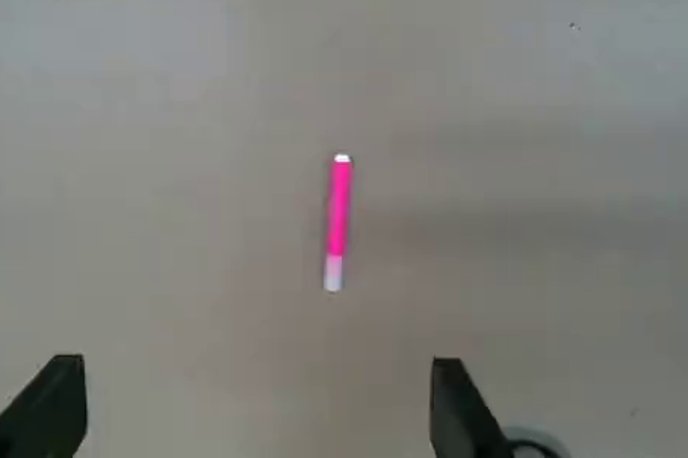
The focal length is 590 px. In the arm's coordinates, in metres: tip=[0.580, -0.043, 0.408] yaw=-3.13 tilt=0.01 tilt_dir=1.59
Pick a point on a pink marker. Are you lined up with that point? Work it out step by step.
Pink marker: at (339, 198)
Spot straight below the gripper: (291, 171)
Error right in the image ≈ 0.046 m
Error up in the image ≈ -0.026 m
Image right, in the arm's axes = (cos(yaw), sin(yaw)) = (cos(-3.13), sin(-3.13)) = (-1.000, -0.012)
Image up, in the arm's axes = (-sin(yaw), cos(yaw)) = (0.012, -1.000)
Move = error right · image right + error up · image up = 0.046 · (-1.000, -0.012) + (-0.026) · (0.012, -1.000) = (-0.046, 0.025) m
New position = tip + move = (0.580, -0.043) + (-0.046, 0.025) = (0.534, -0.018) m
Distance to move = √((-0.046)² + 0.025²) = 0.052 m
Lined up (within 0.02 m)? 0.052 ≥ 0.02, so no
